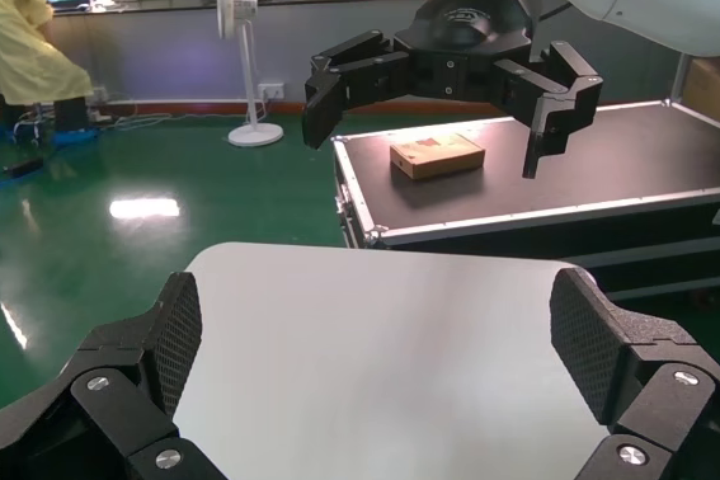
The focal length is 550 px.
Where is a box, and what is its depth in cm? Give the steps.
Pixel: (443, 154)
Endpoints: (393, 163), (483, 148)
Span in the image = √((483 - 393)² + (163 - 148)²) = 91 px
True span ≈ 28.2 cm
Depth = focal length × true span / span in the image = 550 × 28.2 / 91 = 170.4 cm
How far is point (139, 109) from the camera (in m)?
4.078
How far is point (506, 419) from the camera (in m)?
0.560
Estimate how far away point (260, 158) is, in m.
3.363
